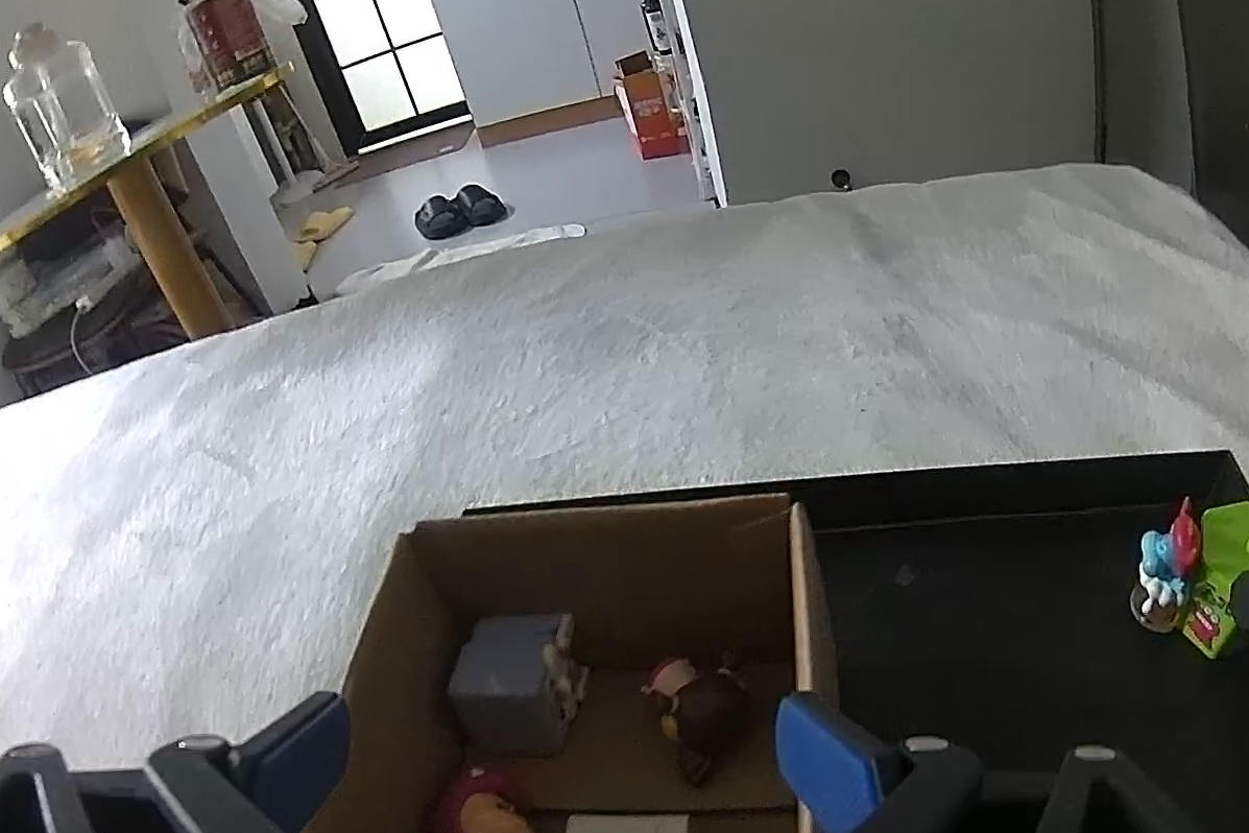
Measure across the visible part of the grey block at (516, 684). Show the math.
Actual size: about 5.7 cm
Opposite edges: (516, 616), (516, 756)
Size in the image = 756 - 616 = 140 px
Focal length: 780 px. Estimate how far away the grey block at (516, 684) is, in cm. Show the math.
Distance from the camera = focal length * actual size / size in the image = 780 * 5.7 / 140 = 31.8 cm
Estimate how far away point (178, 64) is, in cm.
137.1
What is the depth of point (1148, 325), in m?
0.407
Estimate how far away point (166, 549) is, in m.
0.527
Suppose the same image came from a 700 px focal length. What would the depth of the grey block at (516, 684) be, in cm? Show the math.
Distance from the camera = focal length * actual size / size in the image = 700 * 5.7 / 140 = 28.5 cm
